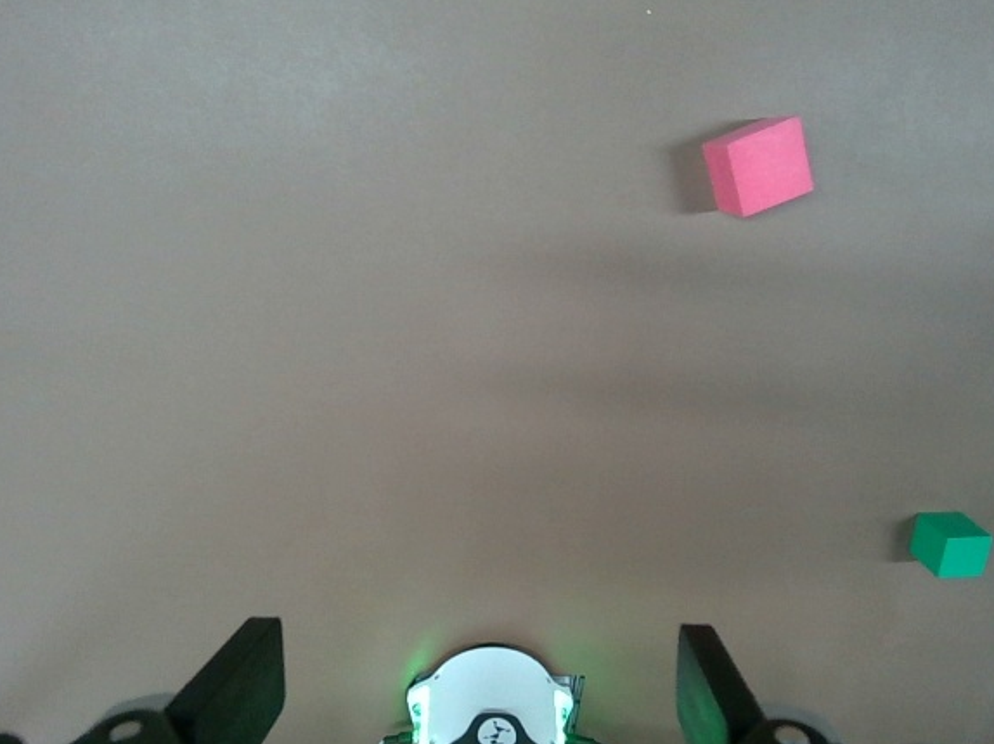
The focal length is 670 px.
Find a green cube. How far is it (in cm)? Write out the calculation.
Position in the image: (951, 544)
Endpoints: (951, 513), (951, 577)
Size in pixels = 577 - 513 = 64 px
Physical size ~ 6.8 cm
Distance = focal length * physical size / size in pixels = 670 * 6.8 / 64 = 71.2 cm
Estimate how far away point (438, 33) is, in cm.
52.7
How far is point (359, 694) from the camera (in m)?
0.760
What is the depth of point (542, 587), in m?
0.723
